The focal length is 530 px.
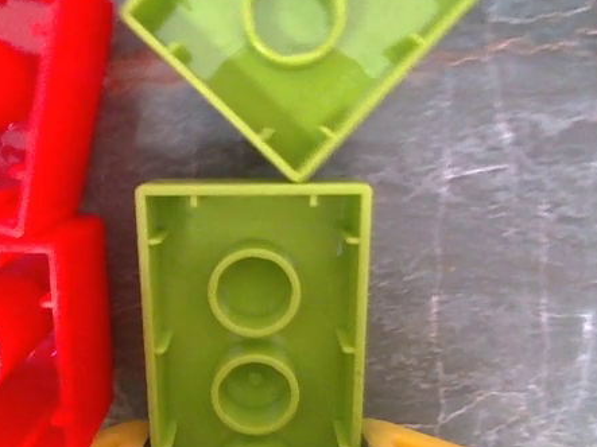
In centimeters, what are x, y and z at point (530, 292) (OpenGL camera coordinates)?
(3.9, -1.2, -9.1)

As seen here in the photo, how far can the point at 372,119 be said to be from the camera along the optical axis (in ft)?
0.277

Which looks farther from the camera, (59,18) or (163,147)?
(163,147)

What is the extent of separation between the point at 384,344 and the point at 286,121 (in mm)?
42

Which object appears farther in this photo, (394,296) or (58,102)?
(394,296)

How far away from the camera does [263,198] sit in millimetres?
74

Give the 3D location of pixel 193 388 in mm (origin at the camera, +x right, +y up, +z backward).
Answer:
(-16, -26, -79)

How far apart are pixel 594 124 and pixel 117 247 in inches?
3.10

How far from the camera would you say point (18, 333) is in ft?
0.223

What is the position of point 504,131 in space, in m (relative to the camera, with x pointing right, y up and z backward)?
(0.032, 0.014, -0.086)

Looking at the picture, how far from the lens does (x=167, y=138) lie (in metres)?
0.082

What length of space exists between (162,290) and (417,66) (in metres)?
0.051

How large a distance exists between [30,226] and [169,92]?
0.031 m

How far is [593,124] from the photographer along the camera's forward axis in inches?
3.42

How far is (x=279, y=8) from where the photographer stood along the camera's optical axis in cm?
7.3

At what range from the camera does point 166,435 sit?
7.8 cm

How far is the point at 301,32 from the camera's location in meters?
0.074

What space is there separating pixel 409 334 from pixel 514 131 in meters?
0.037

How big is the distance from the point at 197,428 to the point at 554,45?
0.081 m

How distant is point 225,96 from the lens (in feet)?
0.240

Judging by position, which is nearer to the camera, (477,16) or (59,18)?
(59,18)
